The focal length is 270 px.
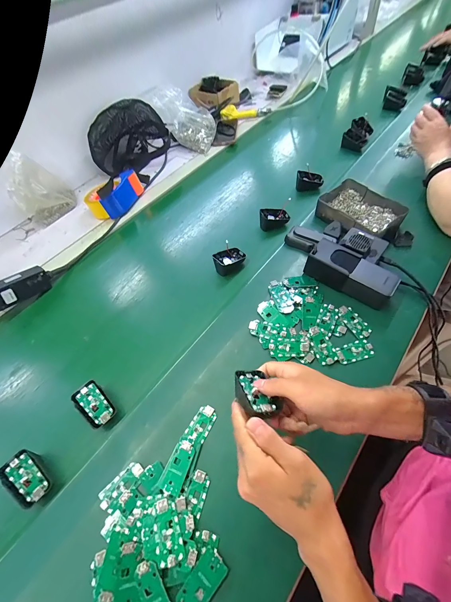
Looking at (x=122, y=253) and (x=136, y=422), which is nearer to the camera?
(x=136, y=422)

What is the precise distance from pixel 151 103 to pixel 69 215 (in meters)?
0.417

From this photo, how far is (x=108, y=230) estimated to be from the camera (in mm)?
720

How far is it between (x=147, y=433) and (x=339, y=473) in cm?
33.5

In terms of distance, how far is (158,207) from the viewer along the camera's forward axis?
82.6 centimetres

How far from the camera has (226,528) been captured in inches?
13.37

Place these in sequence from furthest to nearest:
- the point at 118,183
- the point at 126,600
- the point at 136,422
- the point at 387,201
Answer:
the point at 118,183 → the point at 387,201 → the point at 136,422 → the point at 126,600

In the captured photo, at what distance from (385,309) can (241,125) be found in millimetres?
887

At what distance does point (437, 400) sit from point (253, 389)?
0.670 feet

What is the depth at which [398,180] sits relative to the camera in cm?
77.5

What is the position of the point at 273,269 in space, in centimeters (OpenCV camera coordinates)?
(10.0, -6.6, 56.7)

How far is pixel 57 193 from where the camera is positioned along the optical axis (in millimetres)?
762

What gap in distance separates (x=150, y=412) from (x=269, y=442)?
8.99 inches

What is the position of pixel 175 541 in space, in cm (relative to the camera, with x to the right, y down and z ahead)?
(-6.0, 29.0, 32.6)

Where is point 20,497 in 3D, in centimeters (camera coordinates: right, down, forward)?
(-28.0, 26.8, 36.9)

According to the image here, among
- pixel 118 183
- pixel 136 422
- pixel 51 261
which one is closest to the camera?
pixel 136 422

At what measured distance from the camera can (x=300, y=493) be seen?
24.7cm

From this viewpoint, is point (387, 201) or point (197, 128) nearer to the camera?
point (387, 201)

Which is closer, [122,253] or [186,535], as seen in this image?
[186,535]

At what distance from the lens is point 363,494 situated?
1.460 feet

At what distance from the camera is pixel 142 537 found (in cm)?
33.3

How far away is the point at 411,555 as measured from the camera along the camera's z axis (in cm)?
32.8

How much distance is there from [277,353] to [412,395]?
0.196m
